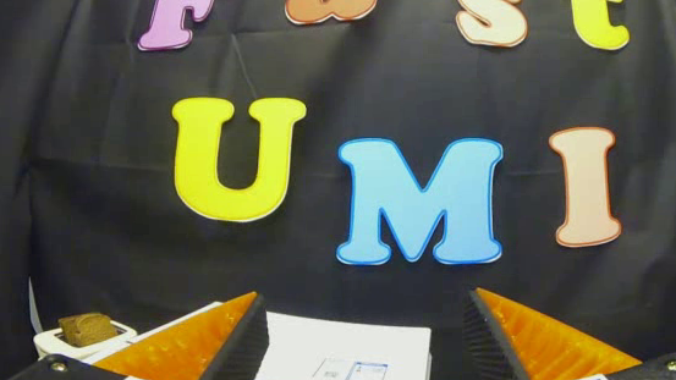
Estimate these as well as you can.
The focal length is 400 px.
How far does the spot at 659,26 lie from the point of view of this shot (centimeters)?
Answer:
65.4 cm
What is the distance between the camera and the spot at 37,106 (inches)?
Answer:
34.2 in
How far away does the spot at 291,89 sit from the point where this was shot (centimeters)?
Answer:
81.7 cm
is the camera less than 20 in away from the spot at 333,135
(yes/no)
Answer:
no
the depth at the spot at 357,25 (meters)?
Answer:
0.809 m
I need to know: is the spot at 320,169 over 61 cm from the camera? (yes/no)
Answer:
yes
